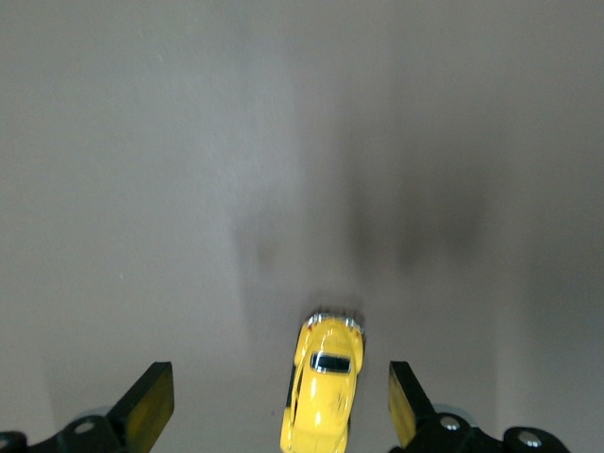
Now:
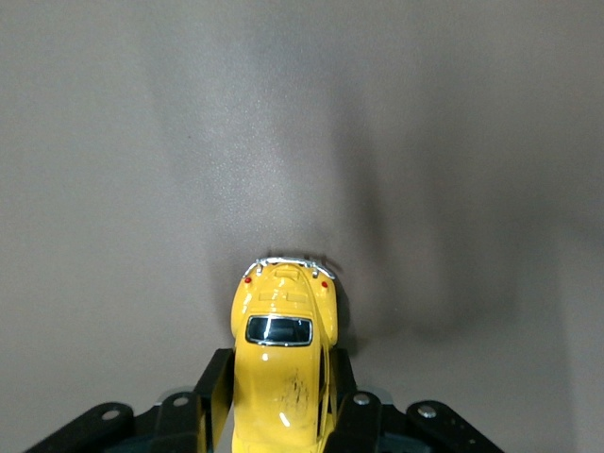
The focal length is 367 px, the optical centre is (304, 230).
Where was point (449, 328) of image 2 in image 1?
[429, 371]
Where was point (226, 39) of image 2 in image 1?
[320, 183]
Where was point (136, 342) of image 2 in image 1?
[224, 360]
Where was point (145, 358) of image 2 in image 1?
[229, 372]
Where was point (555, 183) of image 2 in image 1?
[500, 293]
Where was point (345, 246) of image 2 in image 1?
[374, 315]
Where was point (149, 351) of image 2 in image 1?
[232, 368]
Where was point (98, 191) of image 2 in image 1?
[218, 260]
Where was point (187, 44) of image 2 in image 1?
[295, 182]
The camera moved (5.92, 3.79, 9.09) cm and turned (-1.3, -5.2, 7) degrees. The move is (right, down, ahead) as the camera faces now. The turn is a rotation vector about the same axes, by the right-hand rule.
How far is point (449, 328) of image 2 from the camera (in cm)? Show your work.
Same point in image 1: (429, 371)
Lens distortion: small
Without the rotation = (429, 371) rotated by (1.3, 5.2, -7) degrees = (483, 348)
Parallax in x = 483 - 449 = 34 px
Pixels from centre = 483 - 304 = 179 px
Depth = (focal length * move right - pixels from centre * move ahead) / parallax = (367 * 5.92 - 179 * 9.09) / 34 = (2172.64 - 1627.11) / 34 = 545.53 / 34 = 16.0 cm
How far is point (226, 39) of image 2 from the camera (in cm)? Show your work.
Same point in image 1: (320, 183)
Lens distortion: small
Without the rotation = (320, 183) rotated by (1.3, 5.2, -7) degrees = (347, 170)
Parallax in y = 170 - 39 = 131 px
Pixels from centre = 170 - 230 = -60 px
Depth = (focal length * move down - pixels from centre * move ahead) / parallax = (367 * 3.79 - (-60) * 9.09) / 131 = (1390.93 - (-545.4)) / 131 = 1936.33 / 131 = 14.8 cm
